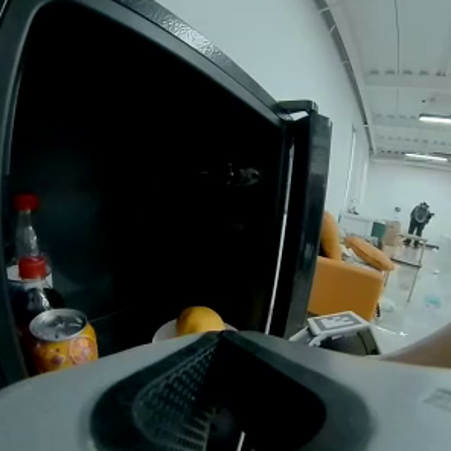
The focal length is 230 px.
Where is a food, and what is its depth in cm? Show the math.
Position in the image: (195, 319)
Edge pixels: (177, 322), (220, 317)
Size in the image = √((220 - 177)² + (322 - 317)²) = 43 px
True size ≈ 6.2 cm
Distance from the camera = focal length × true size / size in the image = 230 × 6.2 / 43 = 33.2 cm
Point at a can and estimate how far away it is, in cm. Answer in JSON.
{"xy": [63, 335], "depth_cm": 16.5}
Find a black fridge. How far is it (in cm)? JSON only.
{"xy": [179, 183], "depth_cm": 39.3}
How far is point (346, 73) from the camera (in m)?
2.466
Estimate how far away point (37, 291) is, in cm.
20.9
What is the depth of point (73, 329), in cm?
17.6
